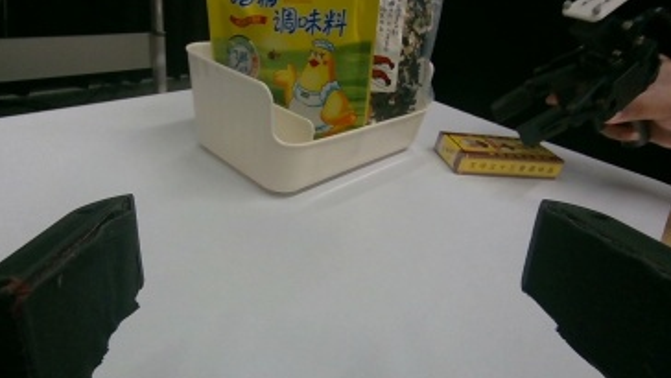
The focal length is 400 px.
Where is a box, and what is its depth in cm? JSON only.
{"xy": [498, 153], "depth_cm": 41.7}
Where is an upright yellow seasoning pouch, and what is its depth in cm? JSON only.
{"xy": [295, 41], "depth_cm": 32.4}
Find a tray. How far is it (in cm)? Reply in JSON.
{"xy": [273, 135], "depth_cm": 29.5}
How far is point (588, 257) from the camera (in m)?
0.073
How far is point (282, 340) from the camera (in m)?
0.212
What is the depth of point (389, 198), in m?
0.356
